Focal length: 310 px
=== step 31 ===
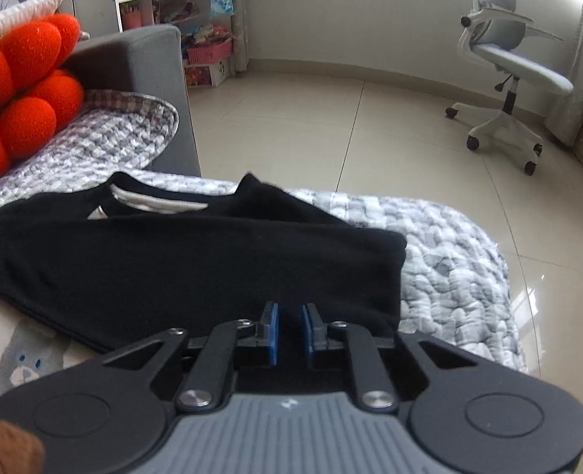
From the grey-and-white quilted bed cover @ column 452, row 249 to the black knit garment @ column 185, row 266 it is 21.2 cm.
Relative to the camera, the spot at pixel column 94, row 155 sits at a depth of 42.7 cm.
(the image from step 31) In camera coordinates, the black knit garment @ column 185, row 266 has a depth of 20.5 cm.
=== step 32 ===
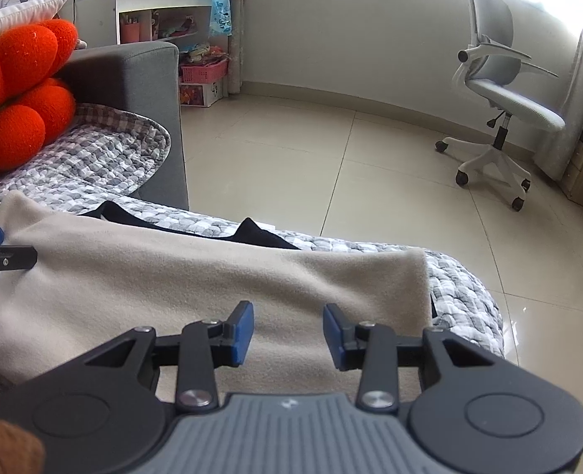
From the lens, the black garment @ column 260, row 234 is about 24.2 cm away.
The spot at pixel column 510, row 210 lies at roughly 114.3 cm from the camera.
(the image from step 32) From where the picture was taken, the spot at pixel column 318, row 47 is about 163.3 cm away.
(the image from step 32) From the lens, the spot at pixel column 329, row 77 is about 174.0 cm away.
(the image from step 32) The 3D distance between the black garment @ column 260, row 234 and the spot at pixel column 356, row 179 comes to 100.0 cm.
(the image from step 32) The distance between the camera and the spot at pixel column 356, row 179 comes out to 117.8 cm.
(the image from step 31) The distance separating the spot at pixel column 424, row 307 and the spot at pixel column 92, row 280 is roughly 23.9 cm.
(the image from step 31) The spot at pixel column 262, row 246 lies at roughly 21.5 cm from the camera.
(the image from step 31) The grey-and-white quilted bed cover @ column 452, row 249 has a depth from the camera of 23.9 cm.
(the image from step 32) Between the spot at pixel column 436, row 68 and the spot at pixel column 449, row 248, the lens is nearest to the spot at pixel column 449, row 248.
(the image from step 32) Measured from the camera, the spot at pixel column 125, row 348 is 7.6 cm away.
